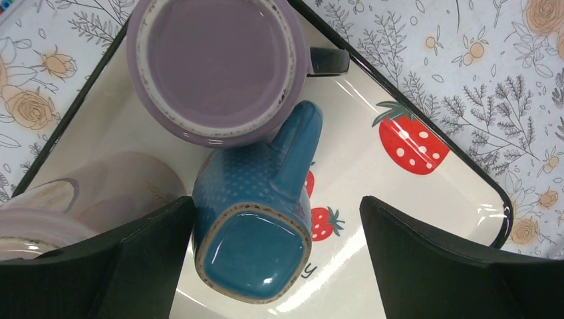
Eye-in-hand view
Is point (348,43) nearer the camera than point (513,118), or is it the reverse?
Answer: Point (348,43).
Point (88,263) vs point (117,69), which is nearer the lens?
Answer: Point (88,263).
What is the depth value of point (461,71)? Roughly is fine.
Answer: 235 millimetres.
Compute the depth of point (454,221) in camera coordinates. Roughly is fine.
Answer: 265 millimetres.
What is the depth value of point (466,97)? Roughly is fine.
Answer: 242 millimetres.
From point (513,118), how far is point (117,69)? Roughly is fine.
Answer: 326 millimetres.
